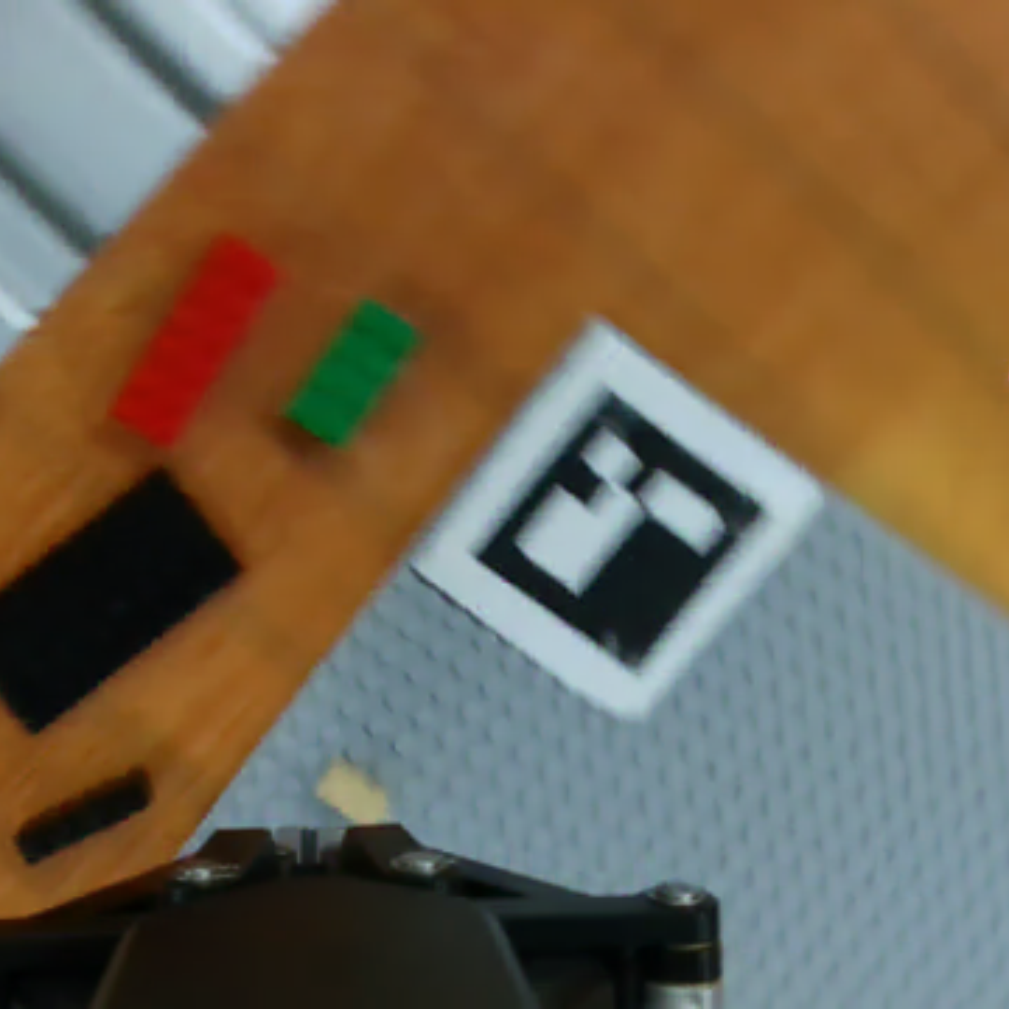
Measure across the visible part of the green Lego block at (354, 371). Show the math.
True size ≈ 3.1 cm
Edge pixels: (312, 431), (393, 317)
Size in pixels = √((393 − 312)² + (431 − 317)²) = 140 px
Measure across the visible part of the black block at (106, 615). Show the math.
True size ≈ 3.2 cm
Edge pixels: (53, 548), (139, 655)
Size in pixels = √((139 − 53)² + (655 − 548)²) = 137 px
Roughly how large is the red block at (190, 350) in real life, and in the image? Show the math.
True size ≈ 4.7 cm
Edge pixels: (140, 432), (252, 251)
Size in pixels = √((252 − 140)² + (432 − 251)²) = 213 px
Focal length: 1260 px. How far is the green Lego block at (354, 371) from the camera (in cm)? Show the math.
Distance = focal length × true size / size in pixels = 1260 × 3.1 / 140 = 27.9 cm
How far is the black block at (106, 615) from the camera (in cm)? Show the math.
Distance = focal length × true size / size in pixels = 1260 × 3.2 / 137 = 29.4 cm
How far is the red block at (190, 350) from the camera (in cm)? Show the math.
Distance = focal length × true size / size in pixels = 1260 × 4.7 / 213 = 27.8 cm
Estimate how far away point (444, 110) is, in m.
0.286
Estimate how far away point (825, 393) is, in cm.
29.4
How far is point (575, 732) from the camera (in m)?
0.300
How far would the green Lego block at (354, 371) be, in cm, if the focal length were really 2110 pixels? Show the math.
Distance = focal length × true size / size in pixels = 2110 × 3.1 / 140 = 46.7 cm
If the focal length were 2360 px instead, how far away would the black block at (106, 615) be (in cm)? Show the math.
Distance = focal length × true size / size in pixels = 2360 × 3.2 / 137 = 55.1 cm
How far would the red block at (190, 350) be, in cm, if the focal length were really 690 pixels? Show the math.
Distance = focal length × true size / size in pixels = 690 × 4.7 / 213 = 15.2 cm
